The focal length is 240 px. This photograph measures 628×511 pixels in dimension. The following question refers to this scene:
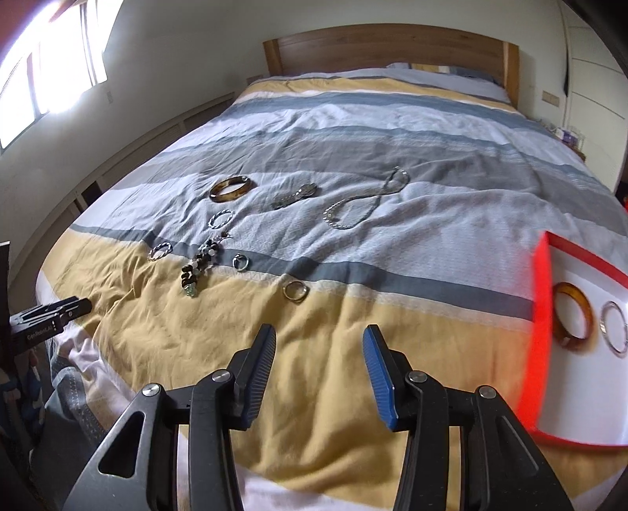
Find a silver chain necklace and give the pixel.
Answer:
(365, 200)

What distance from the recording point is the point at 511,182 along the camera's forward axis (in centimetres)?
28.2

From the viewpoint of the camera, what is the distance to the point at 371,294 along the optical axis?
20.3cm

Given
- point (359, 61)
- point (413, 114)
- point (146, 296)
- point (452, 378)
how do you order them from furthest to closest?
1. point (359, 61)
2. point (413, 114)
3. point (146, 296)
4. point (452, 378)

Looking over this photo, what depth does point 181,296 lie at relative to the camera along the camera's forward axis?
229mm

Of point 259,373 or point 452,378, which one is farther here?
point 452,378

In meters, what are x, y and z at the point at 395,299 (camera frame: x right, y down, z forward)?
(0.064, 0.026, 0.196)

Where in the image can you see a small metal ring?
[295,291]

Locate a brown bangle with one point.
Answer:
(230,188)

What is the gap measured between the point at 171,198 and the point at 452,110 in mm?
902

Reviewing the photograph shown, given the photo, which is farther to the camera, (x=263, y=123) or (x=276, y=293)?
(x=263, y=123)

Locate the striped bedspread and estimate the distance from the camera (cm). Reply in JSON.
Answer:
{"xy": [353, 353], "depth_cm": 16.8}

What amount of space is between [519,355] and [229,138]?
2.644 ft

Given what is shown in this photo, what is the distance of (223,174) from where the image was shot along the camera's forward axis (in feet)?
1.406

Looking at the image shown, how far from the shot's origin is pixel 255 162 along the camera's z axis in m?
0.431

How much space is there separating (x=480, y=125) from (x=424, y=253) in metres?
0.600

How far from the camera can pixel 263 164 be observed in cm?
42.0

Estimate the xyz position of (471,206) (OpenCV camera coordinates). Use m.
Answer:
(0.194, -0.079, 0.259)

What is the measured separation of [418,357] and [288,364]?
0.320ft

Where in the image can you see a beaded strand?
(203, 267)

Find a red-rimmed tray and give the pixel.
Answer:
(544, 314)

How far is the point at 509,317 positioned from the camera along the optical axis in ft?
0.535

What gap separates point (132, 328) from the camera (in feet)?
0.673
